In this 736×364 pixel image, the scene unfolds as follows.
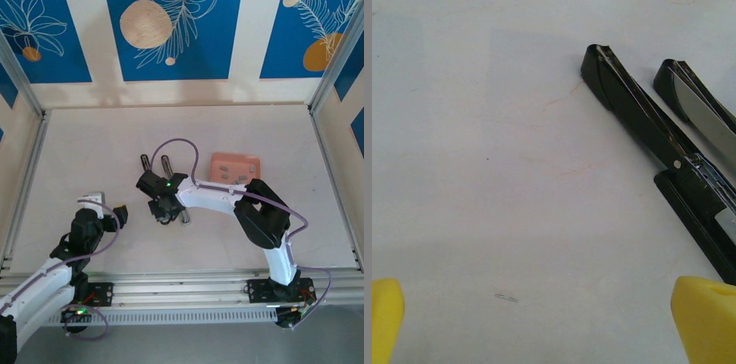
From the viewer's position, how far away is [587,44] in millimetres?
331

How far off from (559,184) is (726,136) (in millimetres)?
152

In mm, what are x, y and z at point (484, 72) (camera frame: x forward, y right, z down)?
(260, -62, -97)

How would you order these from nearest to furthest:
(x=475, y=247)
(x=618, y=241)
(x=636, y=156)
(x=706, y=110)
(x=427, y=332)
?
1. (x=427, y=332)
2. (x=475, y=247)
3. (x=618, y=241)
4. (x=636, y=156)
5. (x=706, y=110)

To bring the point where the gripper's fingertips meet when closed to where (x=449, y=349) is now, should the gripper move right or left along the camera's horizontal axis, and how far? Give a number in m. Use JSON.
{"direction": "left", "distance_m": 0.044}

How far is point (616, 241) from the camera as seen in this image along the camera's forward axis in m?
0.196

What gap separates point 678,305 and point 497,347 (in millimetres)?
93

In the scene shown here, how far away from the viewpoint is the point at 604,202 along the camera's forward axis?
0.694 feet

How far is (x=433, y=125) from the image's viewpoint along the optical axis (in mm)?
212

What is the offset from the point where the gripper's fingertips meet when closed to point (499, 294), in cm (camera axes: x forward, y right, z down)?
(6.5, -2.4, 2.6)

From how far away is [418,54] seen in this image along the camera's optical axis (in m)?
0.253

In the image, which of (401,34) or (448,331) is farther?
(401,34)

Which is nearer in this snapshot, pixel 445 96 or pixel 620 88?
pixel 445 96

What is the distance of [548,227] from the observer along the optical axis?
18.9 cm

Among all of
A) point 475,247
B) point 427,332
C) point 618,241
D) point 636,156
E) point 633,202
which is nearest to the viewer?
point 427,332

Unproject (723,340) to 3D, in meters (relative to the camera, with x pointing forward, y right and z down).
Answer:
(0.073, 0.040, 0.038)

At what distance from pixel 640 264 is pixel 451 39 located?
0.255 m

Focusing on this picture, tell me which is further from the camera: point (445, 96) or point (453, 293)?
point (445, 96)

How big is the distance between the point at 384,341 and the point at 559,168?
15.7 cm

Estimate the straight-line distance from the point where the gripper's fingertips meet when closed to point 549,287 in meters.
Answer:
0.078

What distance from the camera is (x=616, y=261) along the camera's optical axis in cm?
18.8

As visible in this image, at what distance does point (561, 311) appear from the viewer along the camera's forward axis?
0.161 m

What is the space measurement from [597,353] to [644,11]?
0.435 meters

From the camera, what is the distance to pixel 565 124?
0.247 meters

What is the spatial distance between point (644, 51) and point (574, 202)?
9.45 inches

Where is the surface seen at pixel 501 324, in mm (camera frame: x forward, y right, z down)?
(150, -27, 73)

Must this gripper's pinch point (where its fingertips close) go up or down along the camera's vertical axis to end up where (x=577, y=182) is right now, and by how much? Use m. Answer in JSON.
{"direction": "up", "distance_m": 0.034}
